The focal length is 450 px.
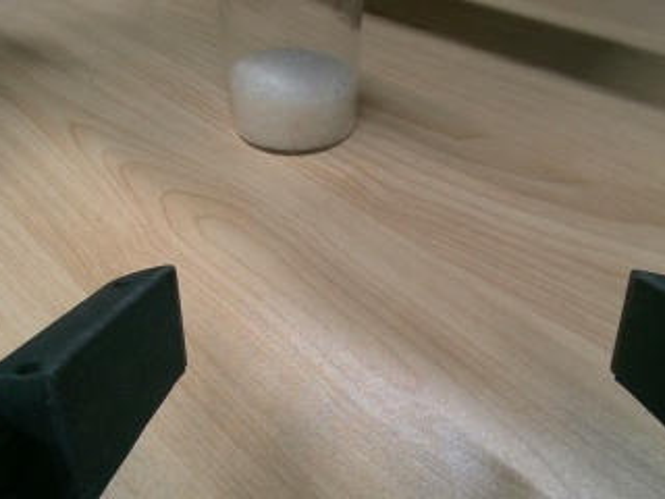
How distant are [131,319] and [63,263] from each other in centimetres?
16.4

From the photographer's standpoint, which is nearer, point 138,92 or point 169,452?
point 169,452

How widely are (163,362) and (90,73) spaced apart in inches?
13.34

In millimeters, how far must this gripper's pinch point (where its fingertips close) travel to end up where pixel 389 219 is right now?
117

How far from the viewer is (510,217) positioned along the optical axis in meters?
0.226

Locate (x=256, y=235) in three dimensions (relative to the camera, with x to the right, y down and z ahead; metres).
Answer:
(-0.036, -0.007, 0.220)

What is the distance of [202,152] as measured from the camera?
0.889 ft

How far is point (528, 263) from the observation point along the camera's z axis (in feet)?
0.669

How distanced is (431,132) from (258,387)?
19.3cm

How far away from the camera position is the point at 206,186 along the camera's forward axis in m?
0.248

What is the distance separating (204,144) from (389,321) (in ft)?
0.542

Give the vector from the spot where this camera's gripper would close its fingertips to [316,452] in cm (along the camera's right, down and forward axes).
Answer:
(-2.0, 6.0, 3.7)

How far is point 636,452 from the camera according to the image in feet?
0.473

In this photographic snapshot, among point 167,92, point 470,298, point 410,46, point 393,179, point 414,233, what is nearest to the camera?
point 470,298

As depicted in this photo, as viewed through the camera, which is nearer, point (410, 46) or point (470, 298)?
point (470, 298)

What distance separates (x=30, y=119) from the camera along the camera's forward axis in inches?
11.82

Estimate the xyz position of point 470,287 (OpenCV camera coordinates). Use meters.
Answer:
(0.061, 0.017, 0.195)

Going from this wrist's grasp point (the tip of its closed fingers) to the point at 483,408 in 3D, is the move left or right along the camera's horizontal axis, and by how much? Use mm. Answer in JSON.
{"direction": "right", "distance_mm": 38}

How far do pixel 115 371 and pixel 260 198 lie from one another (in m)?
0.177

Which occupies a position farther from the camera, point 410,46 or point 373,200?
point 410,46

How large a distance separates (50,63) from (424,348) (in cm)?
36.5

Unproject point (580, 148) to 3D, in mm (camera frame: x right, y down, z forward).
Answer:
(152, -62, 266)

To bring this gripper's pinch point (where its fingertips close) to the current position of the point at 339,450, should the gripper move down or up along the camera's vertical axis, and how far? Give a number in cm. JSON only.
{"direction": "down", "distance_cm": 6.0}

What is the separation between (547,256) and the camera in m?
0.206

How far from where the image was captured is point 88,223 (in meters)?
0.229

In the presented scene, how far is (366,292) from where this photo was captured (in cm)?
19.4

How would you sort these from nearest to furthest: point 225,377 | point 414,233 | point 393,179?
point 225,377 < point 414,233 < point 393,179
